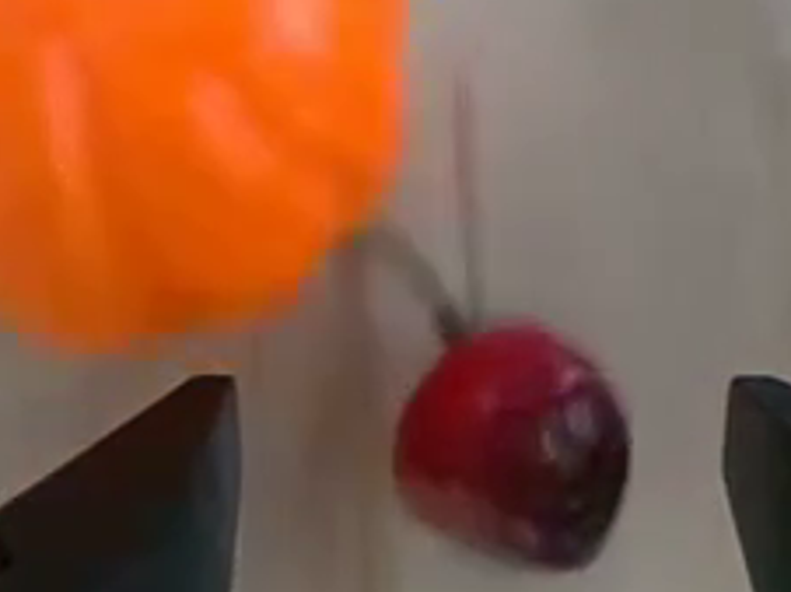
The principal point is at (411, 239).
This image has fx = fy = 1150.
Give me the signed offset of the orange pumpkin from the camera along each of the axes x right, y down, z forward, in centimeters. (-2.3, -1.3, 8.4)
